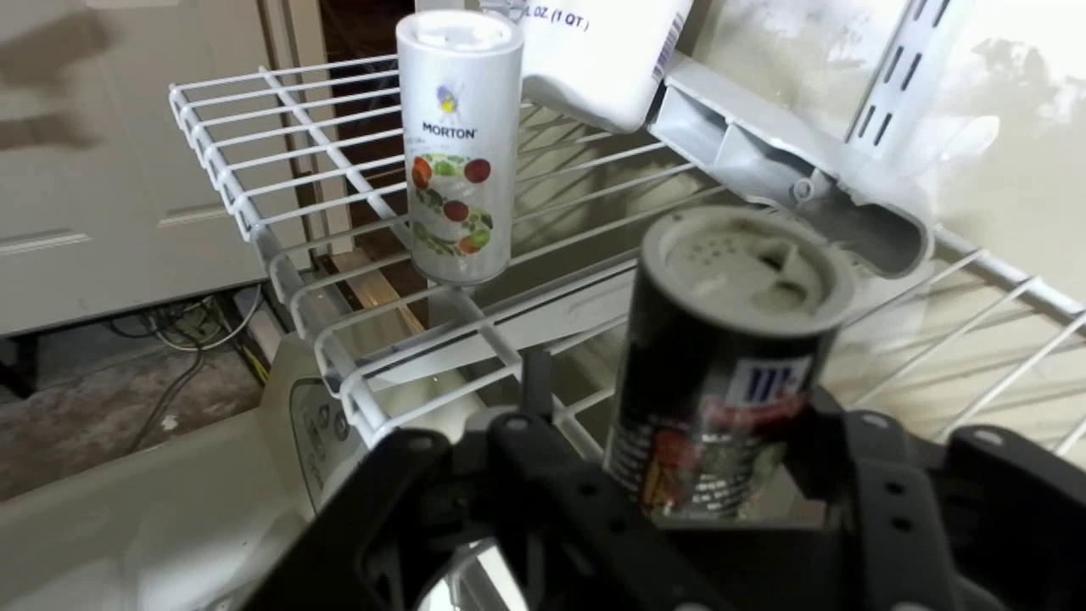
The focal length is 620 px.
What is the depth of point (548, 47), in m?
0.309
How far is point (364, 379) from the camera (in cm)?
21.4
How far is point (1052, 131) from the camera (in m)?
0.302
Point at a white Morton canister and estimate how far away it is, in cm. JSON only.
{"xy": [458, 45], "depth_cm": 19.7}
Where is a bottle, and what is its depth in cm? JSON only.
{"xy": [601, 43], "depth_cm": 30.7}
